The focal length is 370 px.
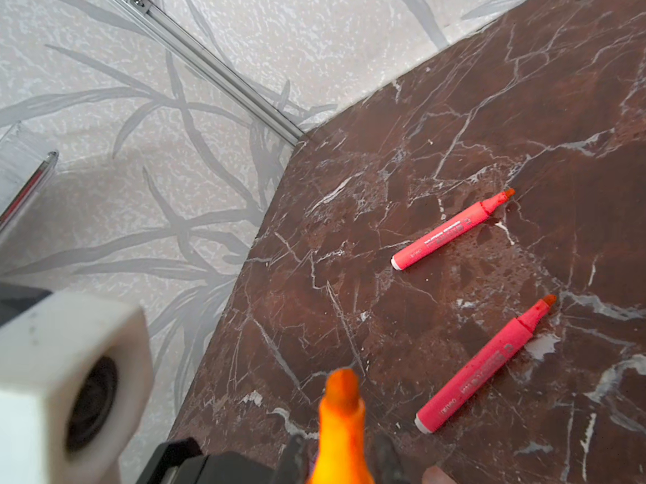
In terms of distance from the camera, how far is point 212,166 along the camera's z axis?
2.459 feet

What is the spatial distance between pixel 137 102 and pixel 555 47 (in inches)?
25.50

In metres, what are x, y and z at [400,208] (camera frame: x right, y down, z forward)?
(0.086, -0.034, 0.413)

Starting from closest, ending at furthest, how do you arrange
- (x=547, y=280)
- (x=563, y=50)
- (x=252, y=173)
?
(x=547, y=280)
(x=563, y=50)
(x=252, y=173)

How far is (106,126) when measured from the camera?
651 millimetres

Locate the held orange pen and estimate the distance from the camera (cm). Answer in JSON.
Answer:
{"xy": [339, 456], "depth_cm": 7.2}

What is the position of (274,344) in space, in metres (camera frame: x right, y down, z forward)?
(-0.062, 0.123, 0.485)

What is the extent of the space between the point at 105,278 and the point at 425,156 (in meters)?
0.542

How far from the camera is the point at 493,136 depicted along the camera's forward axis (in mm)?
352

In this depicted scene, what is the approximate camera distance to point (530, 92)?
0.340 meters

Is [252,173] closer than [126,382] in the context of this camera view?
No

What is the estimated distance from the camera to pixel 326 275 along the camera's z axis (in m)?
0.466

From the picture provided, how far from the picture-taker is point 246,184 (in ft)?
2.581

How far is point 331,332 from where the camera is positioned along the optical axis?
1.327 ft

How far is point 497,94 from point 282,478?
397 mm

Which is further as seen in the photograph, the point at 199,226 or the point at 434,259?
the point at 199,226

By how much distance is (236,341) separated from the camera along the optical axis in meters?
0.576

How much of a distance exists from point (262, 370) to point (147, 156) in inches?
16.98
